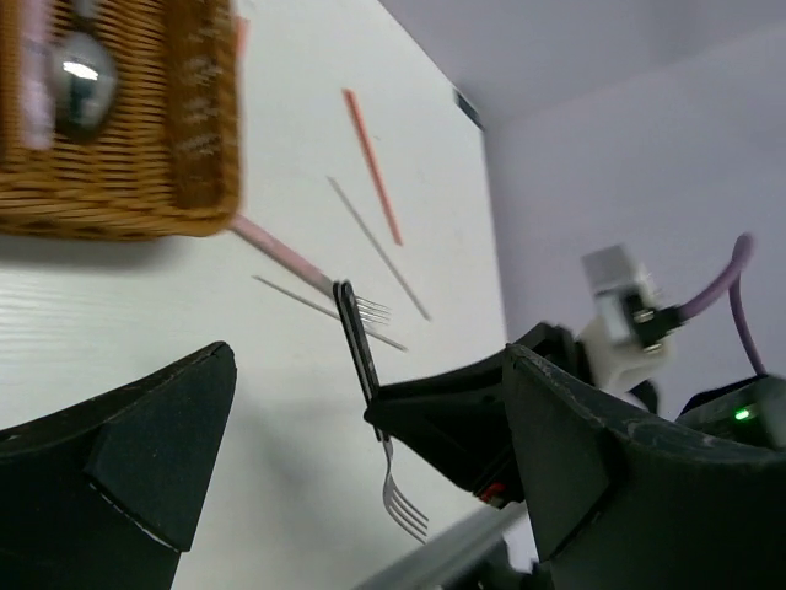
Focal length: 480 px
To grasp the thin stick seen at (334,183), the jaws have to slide left.
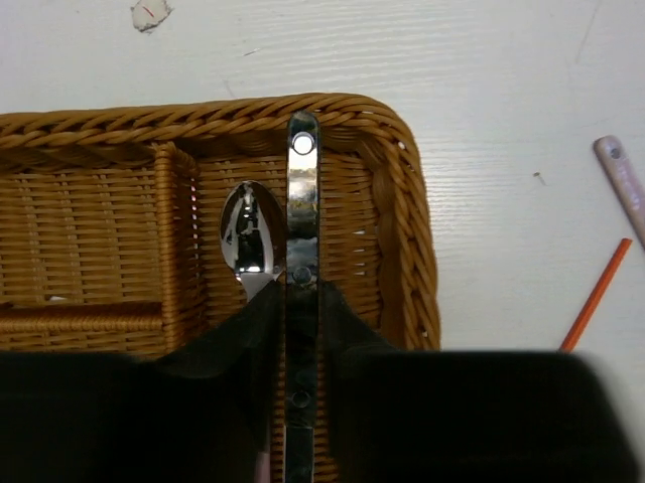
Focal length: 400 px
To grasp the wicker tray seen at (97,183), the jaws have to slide left.
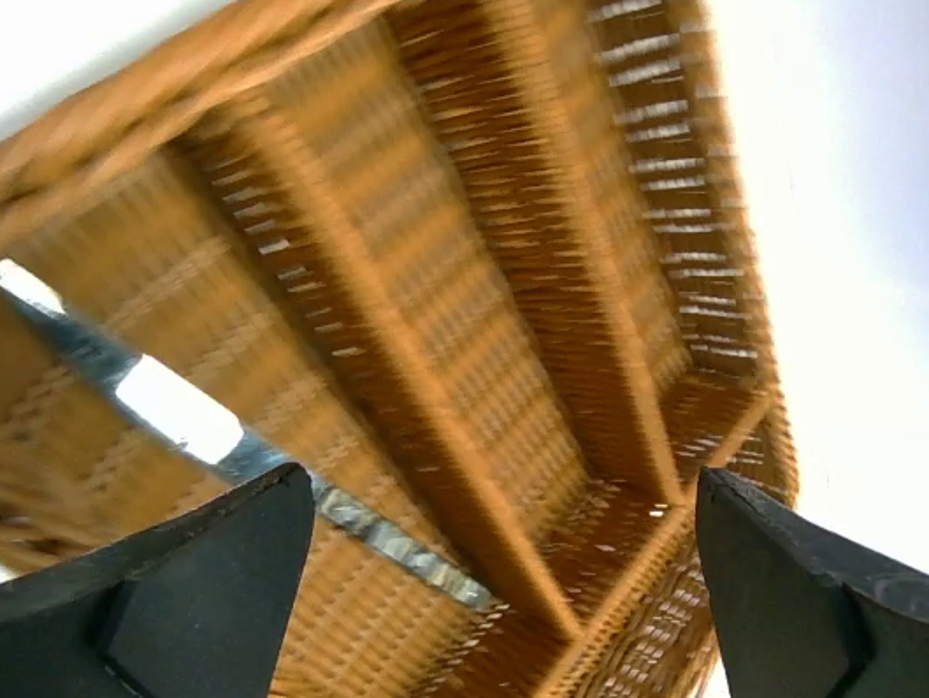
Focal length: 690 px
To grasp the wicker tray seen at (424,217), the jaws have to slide left.
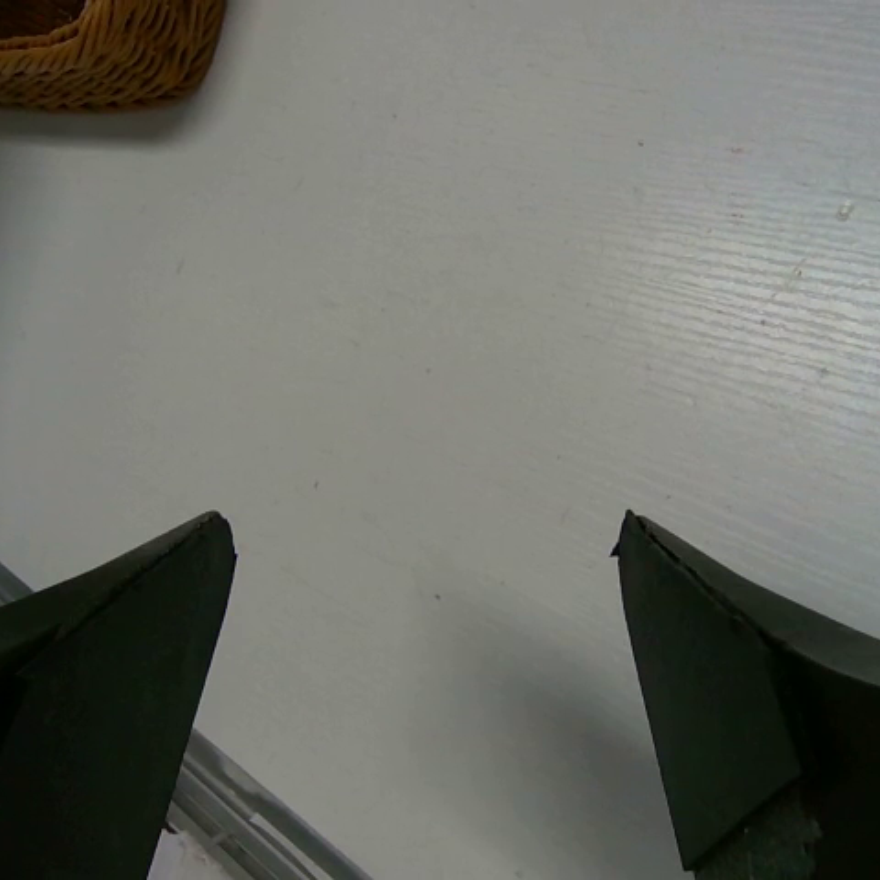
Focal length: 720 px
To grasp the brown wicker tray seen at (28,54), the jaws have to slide left.
